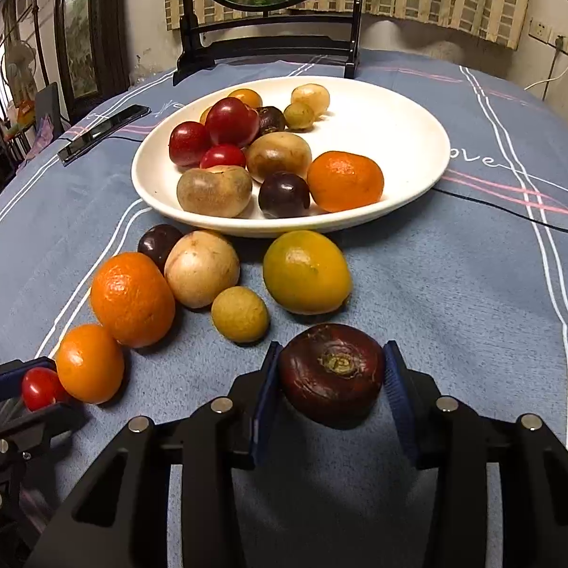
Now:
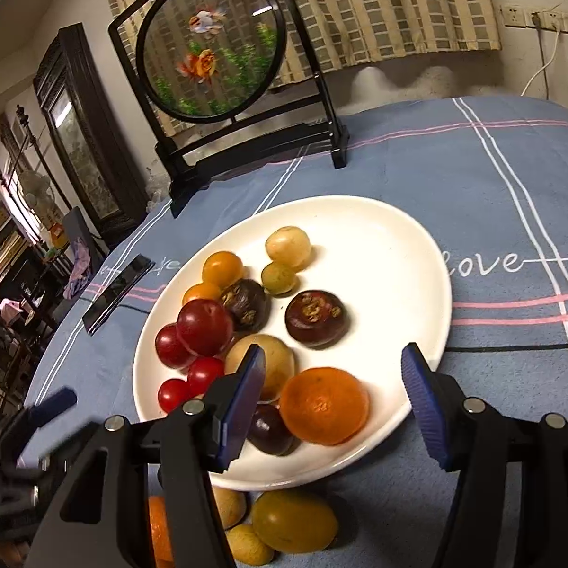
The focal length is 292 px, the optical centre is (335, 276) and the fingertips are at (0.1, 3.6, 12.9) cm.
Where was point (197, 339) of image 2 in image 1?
[225, 127]
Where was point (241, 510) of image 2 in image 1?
[235, 275]
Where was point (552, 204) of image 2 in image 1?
[526, 147]
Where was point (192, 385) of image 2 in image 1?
[209, 162]
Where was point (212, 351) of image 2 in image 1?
[233, 142]
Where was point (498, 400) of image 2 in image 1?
[480, 231]
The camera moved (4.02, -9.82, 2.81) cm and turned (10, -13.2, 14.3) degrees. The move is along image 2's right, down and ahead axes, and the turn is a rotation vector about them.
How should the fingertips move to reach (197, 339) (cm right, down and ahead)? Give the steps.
Same point in image 1: (225, 127)
Lens distortion: too large to triangulate
Estimated depth ≈ 17.7 cm
Right of the camera ≈ -9.3 cm
Down from the camera ≈ 4.3 cm
From the fingertips = (right, down, depth) − fingertips = (-9.3, 4.3, 17.7) − (0.1, 3.6, 12.9) = (-9.4, 0.7, 4.8) cm
Would closing now pinch that exact spot? no
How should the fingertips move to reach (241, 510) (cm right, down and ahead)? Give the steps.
Same point in image 1: (235, 275)
Lens distortion: too large to triangulate
Estimated depth ≈ 11.8 cm
Right of the camera ≈ -5.3 cm
Down from the camera ≈ 13.2 cm
From the fingertips = (right, down, depth) − fingertips = (-5.3, 13.2, 11.8) − (0.1, 3.6, 12.9) = (-5.4, 9.6, -1.1) cm
Would closing now pinch that exact spot? no
